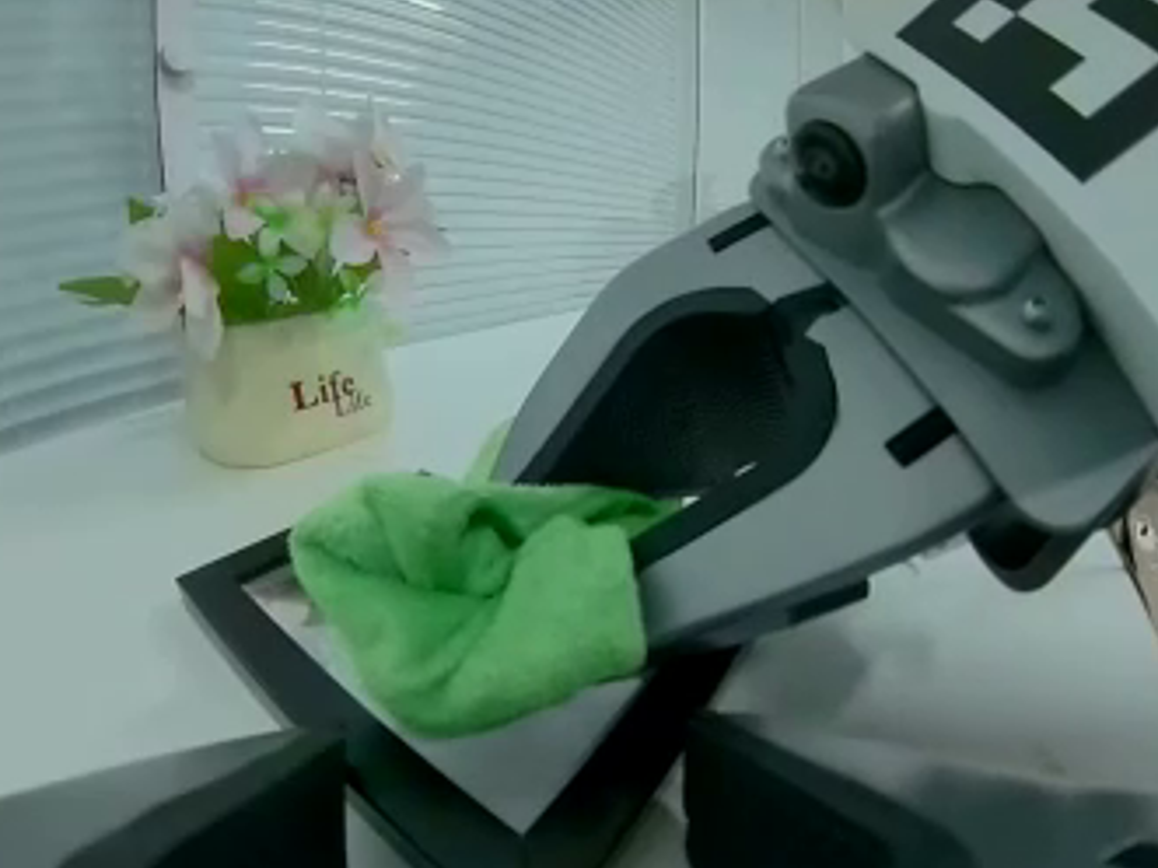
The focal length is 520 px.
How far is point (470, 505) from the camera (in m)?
0.12
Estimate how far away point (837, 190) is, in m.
0.10
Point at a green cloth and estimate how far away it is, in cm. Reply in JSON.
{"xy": [474, 603], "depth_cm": 11.5}
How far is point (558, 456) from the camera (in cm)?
13.5
